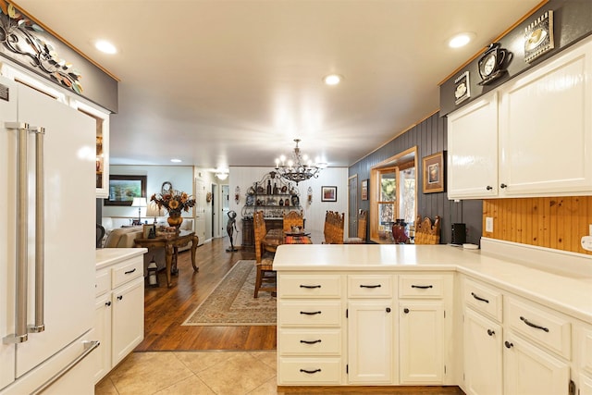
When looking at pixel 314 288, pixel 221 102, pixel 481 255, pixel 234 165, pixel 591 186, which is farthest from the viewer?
pixel 234 165

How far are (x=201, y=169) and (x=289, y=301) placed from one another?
733cm

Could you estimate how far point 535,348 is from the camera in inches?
49.3

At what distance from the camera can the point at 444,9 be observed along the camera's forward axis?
148 centimetres

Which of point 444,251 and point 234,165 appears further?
point 234,165

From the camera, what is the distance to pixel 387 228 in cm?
526

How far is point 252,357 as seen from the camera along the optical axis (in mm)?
2307

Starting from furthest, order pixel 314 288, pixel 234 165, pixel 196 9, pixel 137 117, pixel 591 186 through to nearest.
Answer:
pixel 234 165 > pixel 137 117 > pixel 314 288 > pixel 196 9 > pixel 591 186

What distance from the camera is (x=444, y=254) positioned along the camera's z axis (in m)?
2.16

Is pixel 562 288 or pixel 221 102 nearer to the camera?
pixel 562 288

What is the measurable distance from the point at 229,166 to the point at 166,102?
4.92 m

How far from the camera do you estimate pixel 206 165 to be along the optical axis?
7641mm

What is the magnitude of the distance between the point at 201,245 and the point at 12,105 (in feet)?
24.8

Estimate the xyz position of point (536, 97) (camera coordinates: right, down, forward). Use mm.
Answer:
(1340, -558, 1516)

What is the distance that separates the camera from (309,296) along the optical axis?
5.94 ft

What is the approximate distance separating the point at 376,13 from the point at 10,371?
2296mm

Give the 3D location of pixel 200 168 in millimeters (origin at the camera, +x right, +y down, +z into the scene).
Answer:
(-2916, -873, 8266)

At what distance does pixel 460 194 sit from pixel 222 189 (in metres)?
9.62

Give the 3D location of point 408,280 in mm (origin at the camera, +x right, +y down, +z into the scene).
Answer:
(753, 558, 1819)

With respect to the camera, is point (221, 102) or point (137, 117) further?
point (137, 117)

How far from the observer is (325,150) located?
17.5 feet

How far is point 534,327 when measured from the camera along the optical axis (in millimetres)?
1249

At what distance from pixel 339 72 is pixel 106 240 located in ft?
13.6
